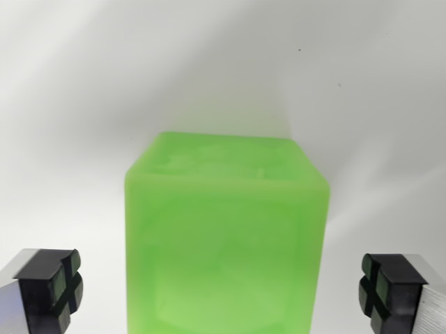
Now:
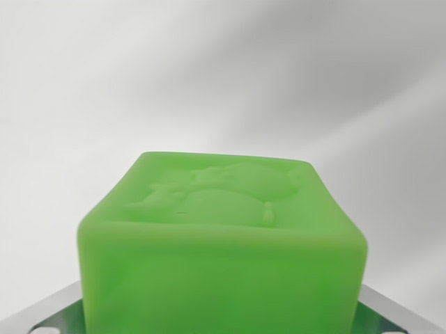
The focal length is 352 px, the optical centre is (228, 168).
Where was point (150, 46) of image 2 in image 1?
[44, 134]
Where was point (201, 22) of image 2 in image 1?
[119, 85]
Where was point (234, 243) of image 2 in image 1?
moved
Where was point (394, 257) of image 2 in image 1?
out of view
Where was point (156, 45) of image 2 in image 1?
[53, 130]
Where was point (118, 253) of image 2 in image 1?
moved
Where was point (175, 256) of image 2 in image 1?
moved
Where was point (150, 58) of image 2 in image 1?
[47, 152]
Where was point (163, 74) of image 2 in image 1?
[73, 172]
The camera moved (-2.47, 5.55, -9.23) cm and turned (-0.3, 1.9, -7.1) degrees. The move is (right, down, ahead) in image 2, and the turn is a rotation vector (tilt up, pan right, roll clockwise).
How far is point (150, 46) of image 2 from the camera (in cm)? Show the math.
In image 1: (44, 134)
Lens distortion: small
Corrected for the turn = (44, 134) rotated by (0.3, -1.9, 7.1) degrees = (35, 108)
Disparity in x = 35 − 150 = -115 px
Pixels from centre = 35 − 228 = -193 px
Depth = (focal length × move right − pixels from centre × move ahead) / disparity = (352 × (-2.47) − (-193) × (-9.23)) / (-115) = (-869.44 − 1781.39) / (-115) = -2650.83 / (-115) = 23.1 cm
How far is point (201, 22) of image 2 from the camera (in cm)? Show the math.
In image 1: (119, 85)
Lens distortion: small
Corrected for the turn = (119, 85) rotated by (0.3, -1.9, 7.1) degrees = (117, 68)
Disparity in x = 117 − 201 = -84 px
Pixels from centre = 117 − 228 = -111 px
Depth = (focal length × move right − pixels from centre × move ahead) / disparity = (352 × (-2.47) − (-111) × (-9.23)) / (-84) = (-869.44 − 1024.53) / (-84) = -1893.97 / (-84) = 22.5 cm
